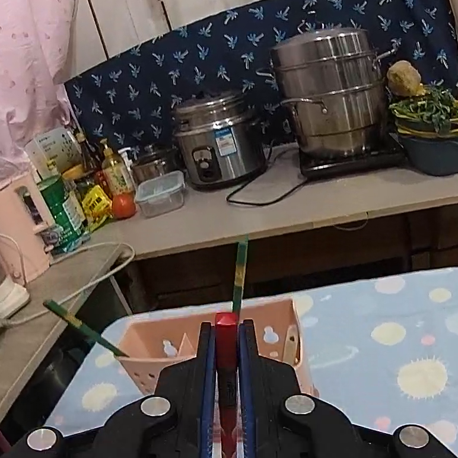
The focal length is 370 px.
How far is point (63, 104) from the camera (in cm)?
127.8
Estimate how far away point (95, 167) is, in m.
1.239
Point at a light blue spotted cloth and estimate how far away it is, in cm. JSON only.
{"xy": [425, 347], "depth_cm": 40.6}
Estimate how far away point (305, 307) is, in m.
0.559
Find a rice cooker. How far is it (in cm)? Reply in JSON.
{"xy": [214, 127], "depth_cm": 98.8}
